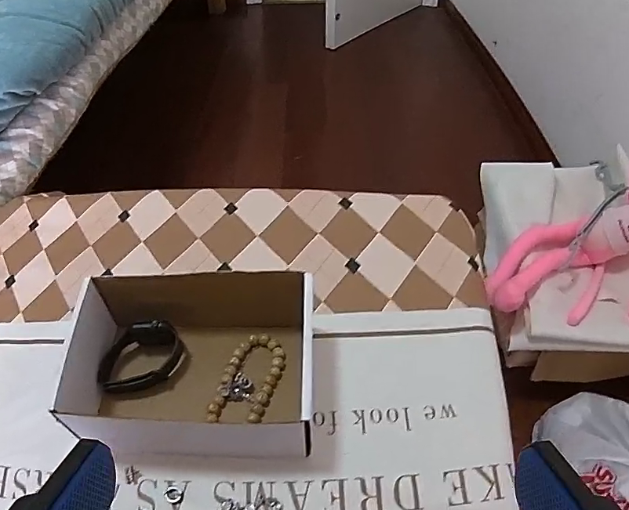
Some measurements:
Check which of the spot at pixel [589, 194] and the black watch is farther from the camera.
The spot at pixel [589, 194] is deeper.

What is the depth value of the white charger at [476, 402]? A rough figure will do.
The camera can't see the white charger from here.

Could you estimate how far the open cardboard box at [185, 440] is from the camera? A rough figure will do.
Depth: 308 millimeters.

